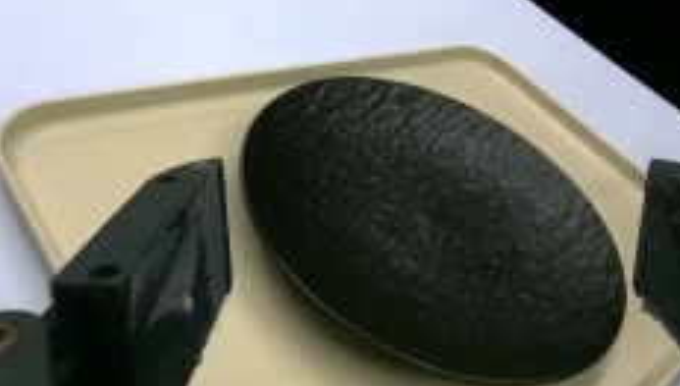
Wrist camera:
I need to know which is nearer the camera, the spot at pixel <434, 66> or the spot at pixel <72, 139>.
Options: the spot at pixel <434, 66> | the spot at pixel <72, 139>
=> the spot at pixel <72, 139>
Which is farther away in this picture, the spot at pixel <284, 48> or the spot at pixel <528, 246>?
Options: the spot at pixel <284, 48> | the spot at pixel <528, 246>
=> the spot at pixel <284, 48>
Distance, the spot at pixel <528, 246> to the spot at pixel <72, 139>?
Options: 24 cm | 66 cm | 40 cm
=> 24 cm
